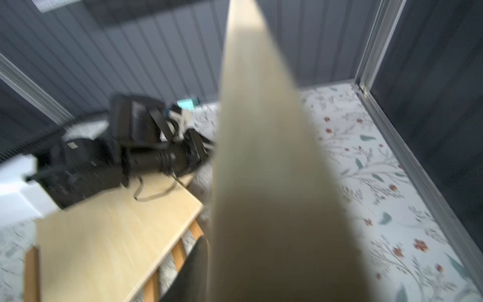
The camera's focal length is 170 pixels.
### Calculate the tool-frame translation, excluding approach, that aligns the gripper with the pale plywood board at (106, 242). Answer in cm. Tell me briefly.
Move the gripper 24.9 centimetres left and 21.2 centimetres down.

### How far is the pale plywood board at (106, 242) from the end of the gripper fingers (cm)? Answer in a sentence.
From the fingertips, the distance to the pale plywood board at (106, 242) comes to 36.1 centimetres.

